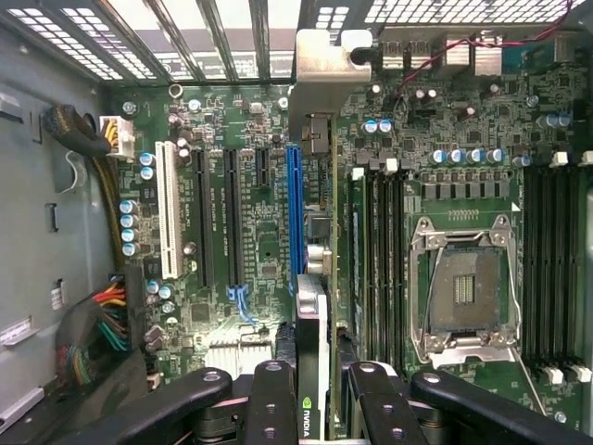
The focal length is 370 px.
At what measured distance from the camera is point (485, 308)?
0.255m

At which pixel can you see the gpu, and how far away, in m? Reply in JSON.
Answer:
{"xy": [312, 321], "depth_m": 0.134}

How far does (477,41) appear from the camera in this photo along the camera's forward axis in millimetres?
215

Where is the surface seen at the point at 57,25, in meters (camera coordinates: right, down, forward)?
(-0.101, -0.085, 0.153)

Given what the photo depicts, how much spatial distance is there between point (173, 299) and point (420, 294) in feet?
0.551

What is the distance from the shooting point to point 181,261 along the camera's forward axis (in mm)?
239

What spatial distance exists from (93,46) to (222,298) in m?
0.160

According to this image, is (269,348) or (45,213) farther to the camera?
(269,348)

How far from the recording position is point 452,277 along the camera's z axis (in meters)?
0.252

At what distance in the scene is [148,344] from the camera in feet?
0.767

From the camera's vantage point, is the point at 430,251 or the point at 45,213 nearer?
the point at 45,213

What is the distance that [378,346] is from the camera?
0.251 metres

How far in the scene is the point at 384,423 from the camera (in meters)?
0.078

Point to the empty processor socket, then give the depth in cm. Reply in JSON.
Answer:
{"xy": [469, 287], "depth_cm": 25.4}

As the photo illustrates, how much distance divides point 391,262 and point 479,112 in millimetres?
119

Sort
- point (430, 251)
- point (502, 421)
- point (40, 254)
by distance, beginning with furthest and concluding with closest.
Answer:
point (430, 251), point (40, 254), point (502, 421)

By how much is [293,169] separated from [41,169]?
13.6cm

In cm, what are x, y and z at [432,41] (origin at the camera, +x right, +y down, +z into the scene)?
(8.4, -11.5, 22.4)

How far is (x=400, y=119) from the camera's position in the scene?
24.4 centimetres
